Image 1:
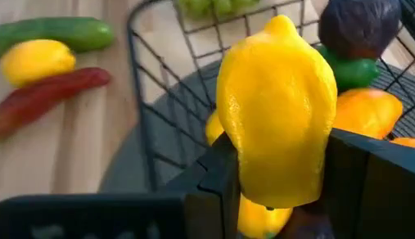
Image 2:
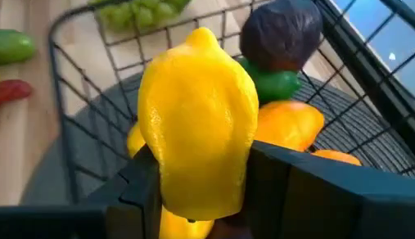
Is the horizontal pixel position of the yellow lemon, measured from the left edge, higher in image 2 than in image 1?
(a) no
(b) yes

a

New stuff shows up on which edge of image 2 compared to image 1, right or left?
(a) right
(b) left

a

